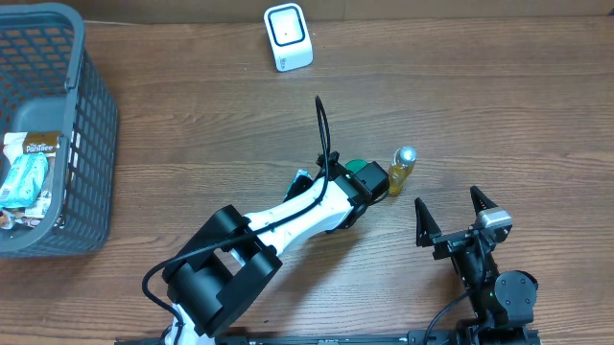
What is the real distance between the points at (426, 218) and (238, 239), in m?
0.339
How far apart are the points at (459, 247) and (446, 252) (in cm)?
2.0
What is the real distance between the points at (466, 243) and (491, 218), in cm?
7.6
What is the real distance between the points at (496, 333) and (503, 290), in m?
0.098
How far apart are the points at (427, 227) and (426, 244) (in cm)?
2.7
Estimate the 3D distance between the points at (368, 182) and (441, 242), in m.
0.147
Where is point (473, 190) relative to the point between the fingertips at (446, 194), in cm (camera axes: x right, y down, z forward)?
4.7, -0.6, 0.3
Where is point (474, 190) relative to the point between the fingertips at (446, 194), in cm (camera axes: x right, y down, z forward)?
4.7, -0.7, 0.0
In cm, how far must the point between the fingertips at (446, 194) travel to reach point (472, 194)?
4.9
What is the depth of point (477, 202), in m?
0.750
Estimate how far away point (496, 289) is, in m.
0.589
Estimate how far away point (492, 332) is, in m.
0.650
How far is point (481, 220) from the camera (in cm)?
75.2
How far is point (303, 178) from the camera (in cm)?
78.2
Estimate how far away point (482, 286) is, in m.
0.641
